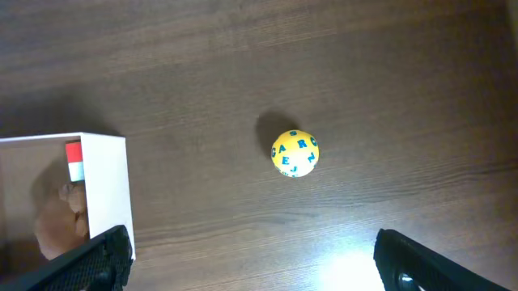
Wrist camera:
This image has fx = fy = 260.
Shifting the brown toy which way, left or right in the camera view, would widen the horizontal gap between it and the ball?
Left
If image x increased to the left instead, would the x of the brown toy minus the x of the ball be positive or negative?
Positive
